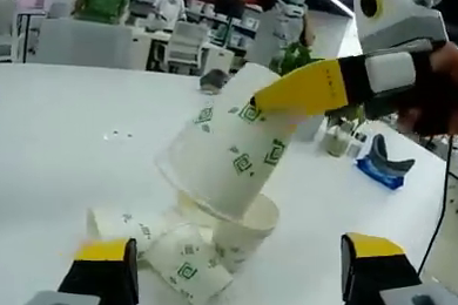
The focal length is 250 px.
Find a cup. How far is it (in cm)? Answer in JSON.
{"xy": [227, 153], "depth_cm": 14.4}
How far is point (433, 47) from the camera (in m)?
0.144
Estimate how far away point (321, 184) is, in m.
0.588
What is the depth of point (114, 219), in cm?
23.0
